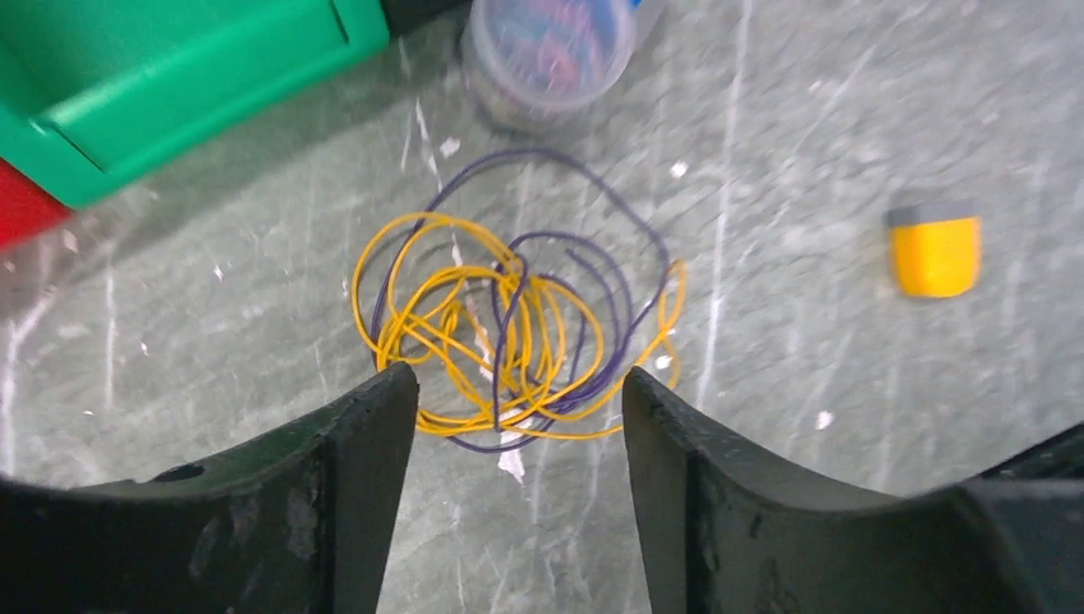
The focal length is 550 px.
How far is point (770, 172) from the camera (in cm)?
28.8
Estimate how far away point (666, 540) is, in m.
0.100
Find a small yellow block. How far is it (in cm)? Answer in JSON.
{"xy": [936, 253], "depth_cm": 29.6}
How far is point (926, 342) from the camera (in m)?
0.324
